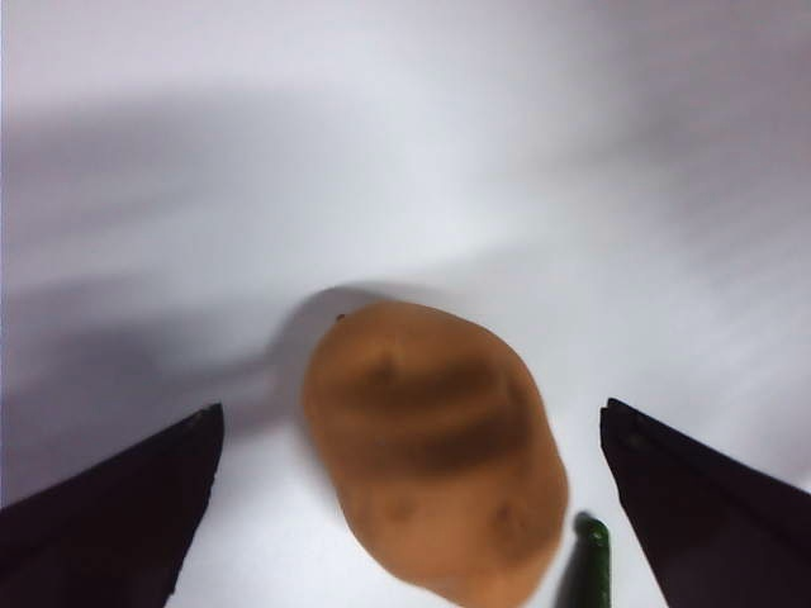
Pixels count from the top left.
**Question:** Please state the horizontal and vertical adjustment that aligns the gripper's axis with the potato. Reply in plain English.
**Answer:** For the TCP to aim directly at the potato, the required in-plane correction is 0.005 m to the right and 0.012 m down.

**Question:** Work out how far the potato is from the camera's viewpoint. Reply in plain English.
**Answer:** Judging by eye, the potato is 0.148 m from the camera.

